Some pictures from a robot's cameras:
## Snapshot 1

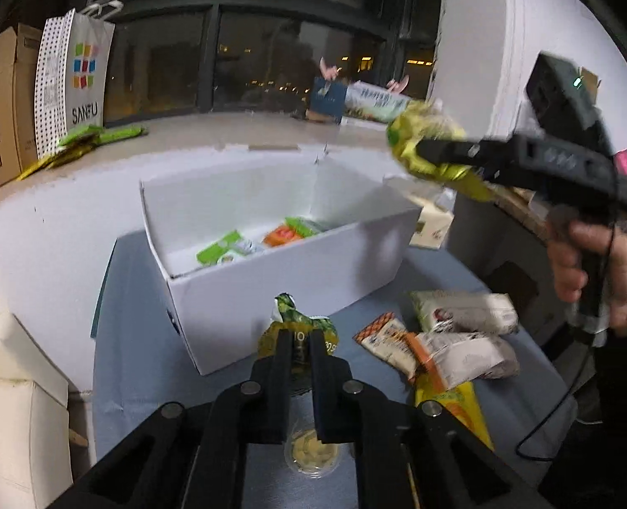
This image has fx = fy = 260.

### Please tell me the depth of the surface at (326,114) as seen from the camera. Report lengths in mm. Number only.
790

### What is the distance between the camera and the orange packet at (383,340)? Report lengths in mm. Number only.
253

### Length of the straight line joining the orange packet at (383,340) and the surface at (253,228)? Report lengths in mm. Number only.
254

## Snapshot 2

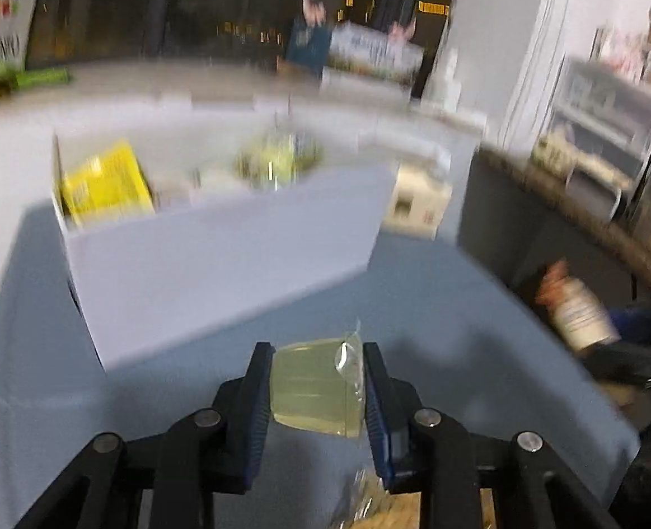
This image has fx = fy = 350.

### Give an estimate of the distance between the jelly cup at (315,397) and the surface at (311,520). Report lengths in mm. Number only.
121

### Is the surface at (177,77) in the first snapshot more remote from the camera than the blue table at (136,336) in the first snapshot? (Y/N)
Y

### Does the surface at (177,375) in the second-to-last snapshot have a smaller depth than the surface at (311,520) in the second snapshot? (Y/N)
N

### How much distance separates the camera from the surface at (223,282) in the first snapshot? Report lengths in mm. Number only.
156

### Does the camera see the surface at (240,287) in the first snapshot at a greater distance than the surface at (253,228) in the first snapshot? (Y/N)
N

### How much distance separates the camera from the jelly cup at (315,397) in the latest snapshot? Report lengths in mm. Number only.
109

